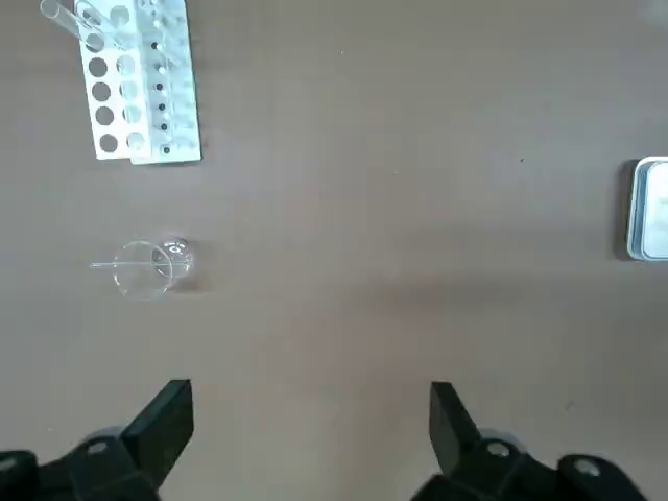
- Estimate the camera's range to the spot at pixel (18, 258). Roughly is fine. Write numbers in words.
- Six hundred fourteen millimetres.
- Measure how far the spot at pixel (313, 223) and the spot at pixel (166, 87) are from each other. Roughly is fine. Write numbers in words.
- Two hundred eighty-four millimetres.
- Tell me the distance from the viewpoint to the spot at pixel (218, 199). Roughly is fine. Write numbers in words.
- Six hundred millimetres.
- At what distance from the camera does the spot at pixel (313, 223) appear? Roughly is fine. Write numbers in words.
- Six hundred four millimetres.
- From this vantage point, how far off is the spot at pixel (561, 386)? Roughly is fine. Write numbers in words.
- Six hundred thirty-eight millimetres.
- Estimate the distance between the camera and the spot at pixel (166, 87). Roughly is fine. Write numbers in words.
- Five hundred seventy millimetres.
- What's the camera's distance to the spot at pixel (290, 361)? Roughly is fine. Write numbers in words.
- Six hundred thirty-five millimetres.
